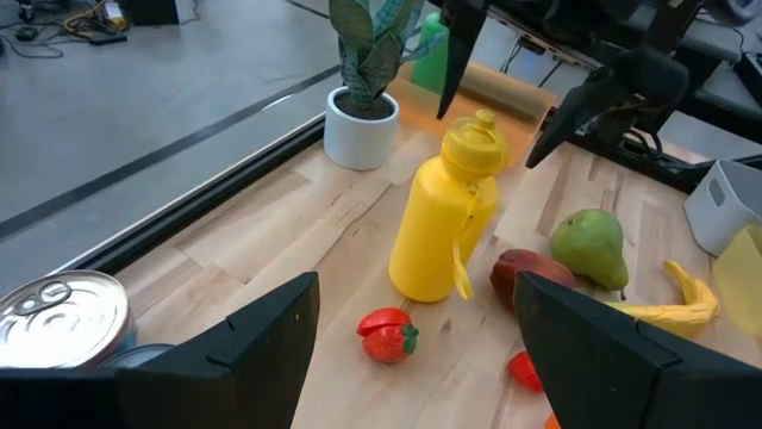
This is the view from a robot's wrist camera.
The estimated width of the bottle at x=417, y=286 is 71 millimetres.
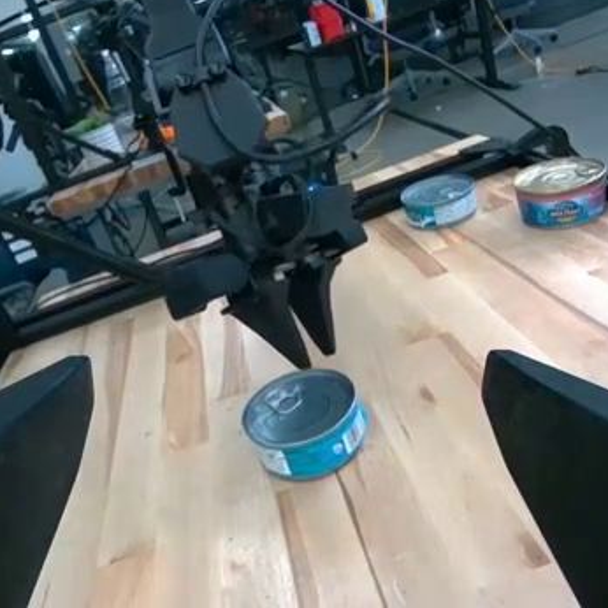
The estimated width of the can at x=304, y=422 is 80 millimetres.
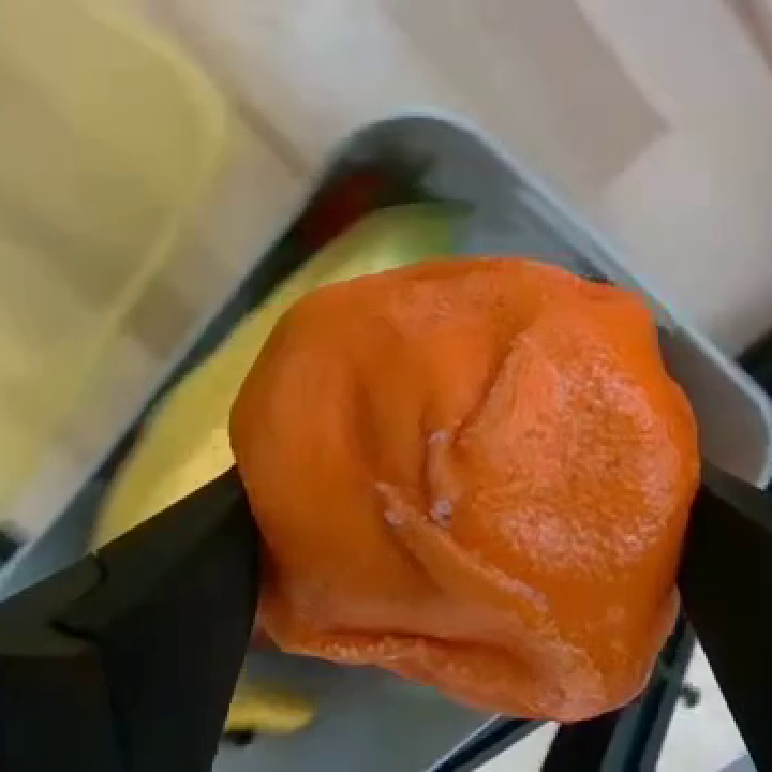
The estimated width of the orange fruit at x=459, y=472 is 61 millimetres.
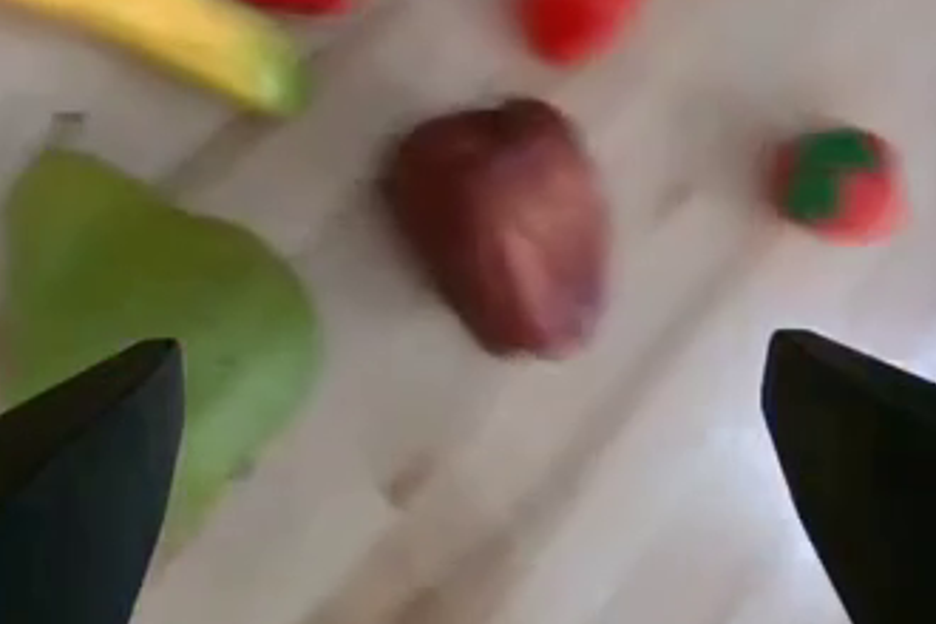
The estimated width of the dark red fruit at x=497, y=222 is 57 millimetres.
